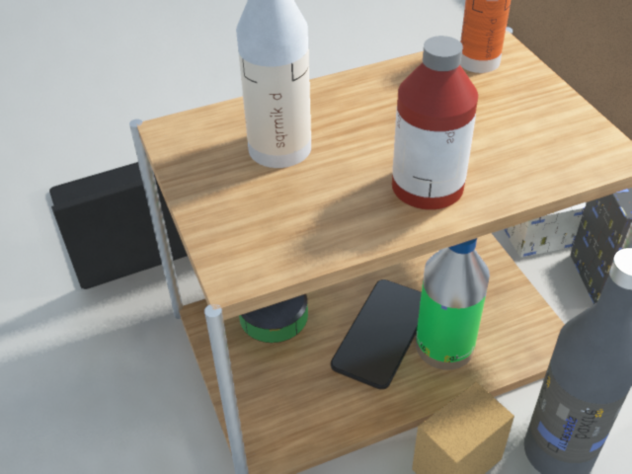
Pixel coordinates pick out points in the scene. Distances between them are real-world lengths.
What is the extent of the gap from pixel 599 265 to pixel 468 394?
283 mm

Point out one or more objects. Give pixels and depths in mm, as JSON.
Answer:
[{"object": "box", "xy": [463, 435], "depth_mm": 769}]

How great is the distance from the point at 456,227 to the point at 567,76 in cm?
74.0

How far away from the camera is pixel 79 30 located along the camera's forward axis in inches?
58.64

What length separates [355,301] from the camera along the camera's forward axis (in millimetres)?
986

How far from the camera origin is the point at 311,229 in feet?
2.199

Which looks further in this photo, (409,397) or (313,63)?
(313,63)

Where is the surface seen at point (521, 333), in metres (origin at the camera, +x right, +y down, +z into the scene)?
(0.249, 0.116, 0.947)

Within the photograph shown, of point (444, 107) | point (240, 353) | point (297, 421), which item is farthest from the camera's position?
point (240, 353)

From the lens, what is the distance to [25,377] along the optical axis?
934mm

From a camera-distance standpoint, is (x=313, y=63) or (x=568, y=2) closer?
(x=568, y=2)

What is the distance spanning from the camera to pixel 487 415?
0.784m

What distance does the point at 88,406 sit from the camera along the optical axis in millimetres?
904

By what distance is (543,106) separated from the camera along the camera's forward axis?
78.7 centimetres

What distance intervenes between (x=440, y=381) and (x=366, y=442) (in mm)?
115

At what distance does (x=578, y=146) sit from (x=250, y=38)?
12.90 inches

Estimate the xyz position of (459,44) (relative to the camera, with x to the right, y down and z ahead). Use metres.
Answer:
(0.111, -0.148, 0.606)

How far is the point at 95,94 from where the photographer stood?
1.341 meters
